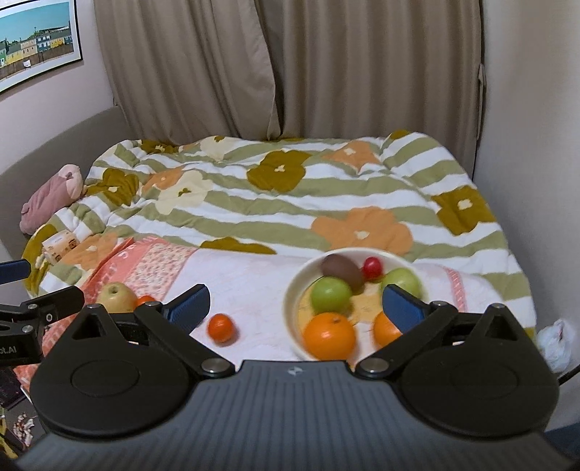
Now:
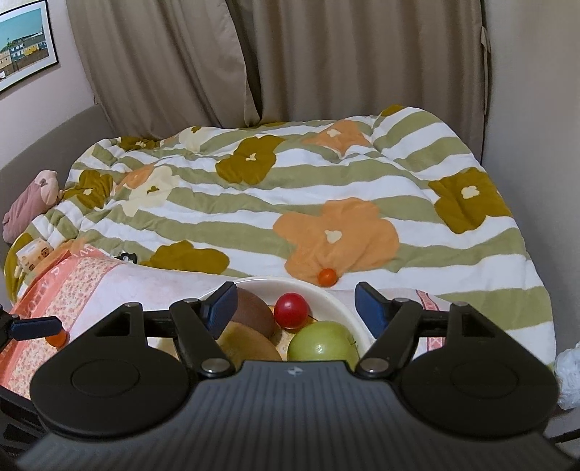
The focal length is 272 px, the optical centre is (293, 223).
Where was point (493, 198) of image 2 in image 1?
[482, 209]
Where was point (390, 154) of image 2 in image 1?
[398, 172]
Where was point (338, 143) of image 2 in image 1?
[353, 160]
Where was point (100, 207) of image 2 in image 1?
[128, 205]
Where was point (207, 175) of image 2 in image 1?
[239, 182]
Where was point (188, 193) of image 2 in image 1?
[224, 196]
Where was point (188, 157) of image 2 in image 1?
[215, 164]
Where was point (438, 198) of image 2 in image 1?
[439, 208]
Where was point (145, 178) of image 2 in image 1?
[175, 180]
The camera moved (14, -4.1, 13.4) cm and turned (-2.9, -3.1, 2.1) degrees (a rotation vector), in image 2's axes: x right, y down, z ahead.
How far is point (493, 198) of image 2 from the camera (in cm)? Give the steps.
Match in image 1: (482, 209)
Lens distortion: too large to triangulate
Estimated depth: about 52.9 cm
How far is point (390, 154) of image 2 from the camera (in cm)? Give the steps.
Match in image 1: (398, 172)
Lens distortion: too large to triangulate
Estimated depth: about 85.2 cm
